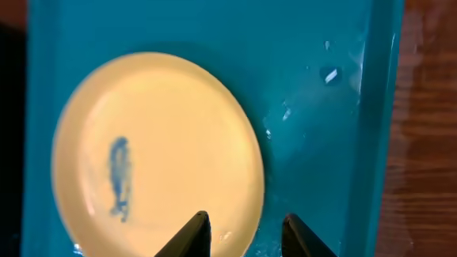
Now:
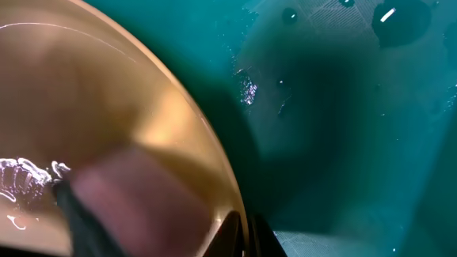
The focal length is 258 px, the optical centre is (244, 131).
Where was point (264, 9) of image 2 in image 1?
[271, 74]
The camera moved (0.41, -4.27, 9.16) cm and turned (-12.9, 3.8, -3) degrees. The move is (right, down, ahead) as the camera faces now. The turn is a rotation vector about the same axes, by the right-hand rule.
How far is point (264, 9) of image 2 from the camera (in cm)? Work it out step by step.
In image 1: (271, 74)
Lens distortion: small
With the camera's turn undone = (271, 74) rotated by (12.9, -3.8, 3) degrees = (260, 10)
Parallax in x = 260 - 264 = -4 px, too small to triangulate
Depth ≈ 7.9 cm
